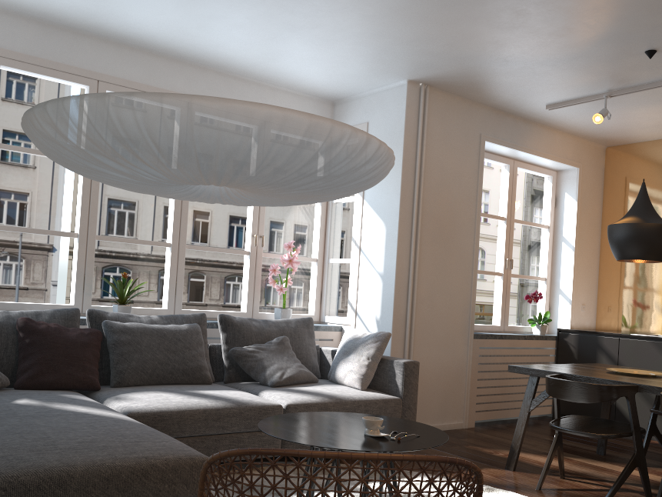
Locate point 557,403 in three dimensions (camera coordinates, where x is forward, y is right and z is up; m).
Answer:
(4.09, 1.38, -0.95)

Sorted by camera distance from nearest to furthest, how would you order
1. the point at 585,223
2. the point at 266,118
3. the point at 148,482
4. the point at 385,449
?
the point at 266,118 → the point at 148,482 → the point at 385,449 → the point at 585,223

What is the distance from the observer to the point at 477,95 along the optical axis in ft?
18.6

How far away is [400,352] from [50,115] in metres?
3.60

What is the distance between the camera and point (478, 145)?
590cm

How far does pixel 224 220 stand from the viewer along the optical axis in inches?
2144

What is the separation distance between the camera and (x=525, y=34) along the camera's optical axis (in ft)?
14.3

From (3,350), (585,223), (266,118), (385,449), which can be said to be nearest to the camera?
(266,118)

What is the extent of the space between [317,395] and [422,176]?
6.83 feet

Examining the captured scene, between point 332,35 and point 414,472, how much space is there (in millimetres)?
2878

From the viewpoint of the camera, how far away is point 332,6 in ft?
13.6

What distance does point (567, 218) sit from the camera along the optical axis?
685 centimetres

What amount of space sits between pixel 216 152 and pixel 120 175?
1.75 ft

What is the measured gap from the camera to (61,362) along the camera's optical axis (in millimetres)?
3841

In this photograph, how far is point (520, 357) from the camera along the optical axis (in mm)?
6214

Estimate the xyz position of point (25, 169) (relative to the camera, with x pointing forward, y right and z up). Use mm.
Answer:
(54460, -24099, 6192)

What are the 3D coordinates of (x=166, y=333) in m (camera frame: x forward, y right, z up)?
(4.34, -1.05, -0.54)

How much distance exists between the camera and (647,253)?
425cm

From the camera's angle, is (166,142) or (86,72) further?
(86,72)

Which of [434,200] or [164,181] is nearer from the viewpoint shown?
[164,181]

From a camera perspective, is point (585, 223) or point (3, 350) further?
point (585, 223)

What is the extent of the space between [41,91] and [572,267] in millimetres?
55982

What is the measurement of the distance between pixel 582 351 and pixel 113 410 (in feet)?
14.9
